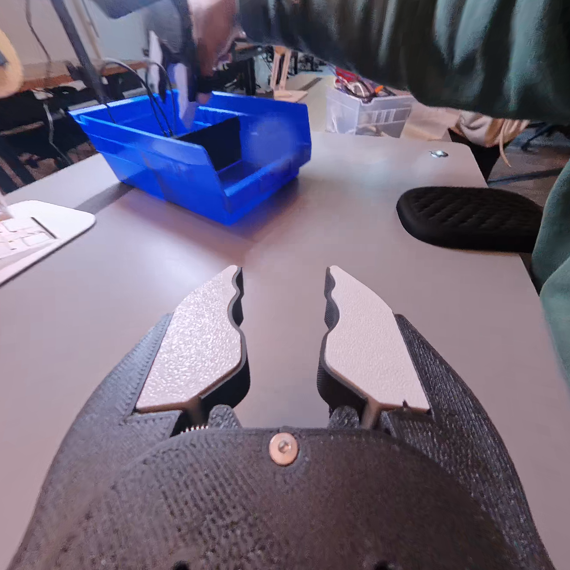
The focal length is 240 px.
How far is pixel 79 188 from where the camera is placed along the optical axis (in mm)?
413

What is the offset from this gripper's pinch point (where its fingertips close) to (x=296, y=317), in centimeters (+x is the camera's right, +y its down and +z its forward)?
(1.1, 4.0, 8.5)

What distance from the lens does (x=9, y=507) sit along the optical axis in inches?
5.56

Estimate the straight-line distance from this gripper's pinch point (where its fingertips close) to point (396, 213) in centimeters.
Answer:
27.4

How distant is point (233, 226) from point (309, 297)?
16.0 centimetres

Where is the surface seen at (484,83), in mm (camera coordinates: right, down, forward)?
(200, -202, 240)

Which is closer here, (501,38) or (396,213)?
(501,38)

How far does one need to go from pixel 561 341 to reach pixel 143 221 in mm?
479

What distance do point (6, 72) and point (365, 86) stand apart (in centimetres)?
67.1

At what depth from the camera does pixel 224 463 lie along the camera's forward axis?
0.156 ft

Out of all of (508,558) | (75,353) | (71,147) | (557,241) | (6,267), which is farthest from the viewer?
(71,147)

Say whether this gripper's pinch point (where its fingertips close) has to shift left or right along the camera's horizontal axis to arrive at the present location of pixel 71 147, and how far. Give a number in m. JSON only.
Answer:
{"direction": "left", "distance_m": 1.498}

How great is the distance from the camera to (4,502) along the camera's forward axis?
0.143m

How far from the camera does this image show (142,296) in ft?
0.817

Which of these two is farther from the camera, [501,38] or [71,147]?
[71,147]

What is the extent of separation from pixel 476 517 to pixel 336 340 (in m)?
0.047

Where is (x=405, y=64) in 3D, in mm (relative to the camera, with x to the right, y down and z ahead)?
(134, -244, 265)

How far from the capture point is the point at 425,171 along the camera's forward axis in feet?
1.421

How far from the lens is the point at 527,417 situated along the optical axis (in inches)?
6.61

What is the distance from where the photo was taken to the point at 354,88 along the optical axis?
604 mm

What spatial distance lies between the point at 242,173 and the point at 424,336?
1.286 feet

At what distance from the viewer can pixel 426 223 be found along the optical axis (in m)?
0.295

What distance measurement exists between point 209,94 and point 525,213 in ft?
1.555

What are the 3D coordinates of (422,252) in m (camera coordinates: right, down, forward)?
(0.164, -0.039, 0.287)

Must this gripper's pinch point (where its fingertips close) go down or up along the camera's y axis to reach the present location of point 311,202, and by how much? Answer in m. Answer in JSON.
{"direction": "up", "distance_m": 0.120}

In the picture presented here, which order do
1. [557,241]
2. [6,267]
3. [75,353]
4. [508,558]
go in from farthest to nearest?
[6,267] > [557,241] > [75,353] > [508,558]

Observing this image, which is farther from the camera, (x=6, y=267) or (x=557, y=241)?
(x=6, y=267)
